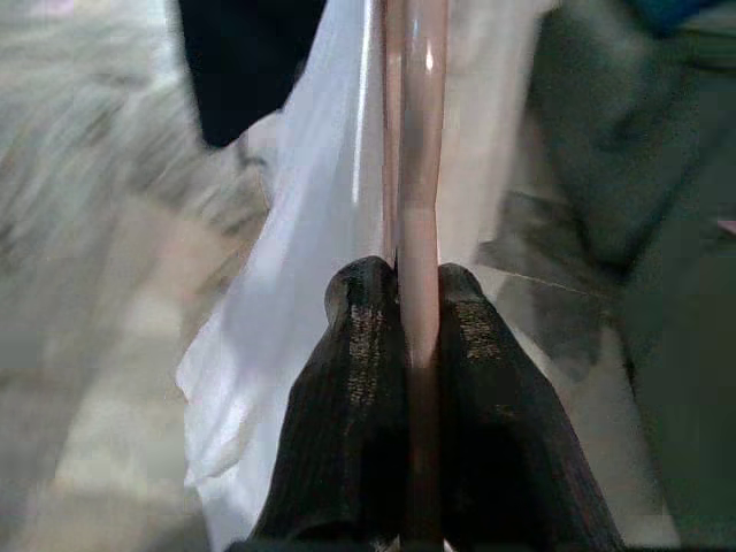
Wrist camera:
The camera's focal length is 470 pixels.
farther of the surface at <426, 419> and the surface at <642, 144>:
the surface at <642, 144>
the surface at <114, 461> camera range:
28 inches
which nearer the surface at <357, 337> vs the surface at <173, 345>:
the surface at <357, 337>
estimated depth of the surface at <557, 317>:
37 inches
